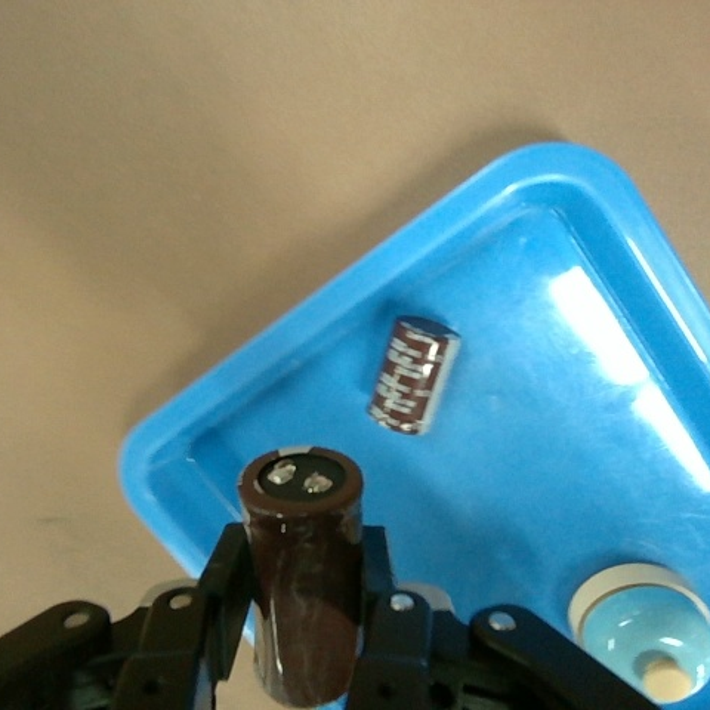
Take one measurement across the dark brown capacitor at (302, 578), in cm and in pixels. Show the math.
Actual size ≈ 2.5 cm
Edges: (255, 578), (361, 578)
Apparent size = 361 − 255 = 106 px
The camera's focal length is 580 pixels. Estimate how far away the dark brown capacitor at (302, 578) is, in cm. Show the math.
Depth = focal length × actual size ÷ apparent size = 580 × 2.5 ÷ 106 = 13.7 cm
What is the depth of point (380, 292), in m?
0.236
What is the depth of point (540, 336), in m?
0.257
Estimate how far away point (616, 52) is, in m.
0.221
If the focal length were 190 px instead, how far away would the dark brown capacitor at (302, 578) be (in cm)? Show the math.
Depth = focal length × actual size ÷ apparent size = 190 × 2.5 ÷ 106 = 4.5 cm
